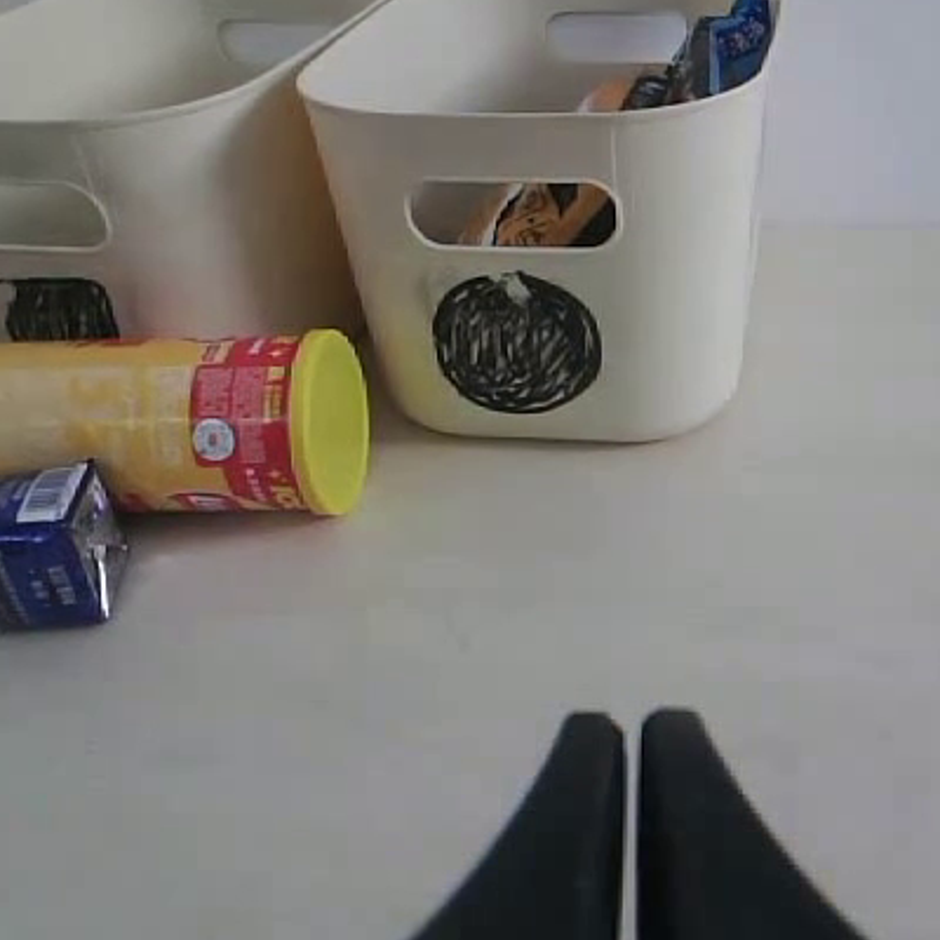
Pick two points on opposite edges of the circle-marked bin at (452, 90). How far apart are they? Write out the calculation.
Real size ≈ 16.0 cm
Edges: (337, 204), (755, 204)
Apparent size = 755 - 337 = 418 px
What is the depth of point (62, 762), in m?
0.358
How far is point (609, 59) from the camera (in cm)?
62.7
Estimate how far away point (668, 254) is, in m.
0.429
